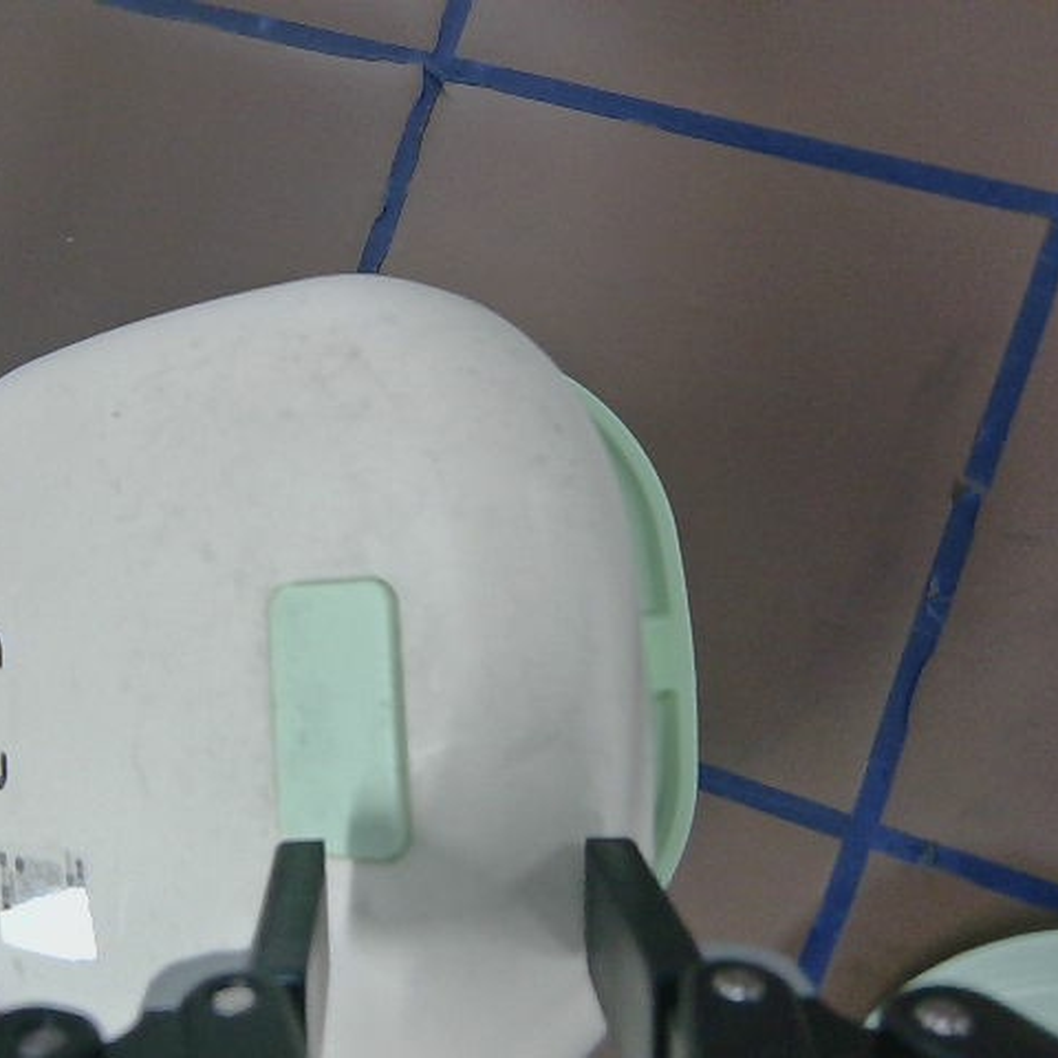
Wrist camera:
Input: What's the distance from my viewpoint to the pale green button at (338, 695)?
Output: 0.179 metres
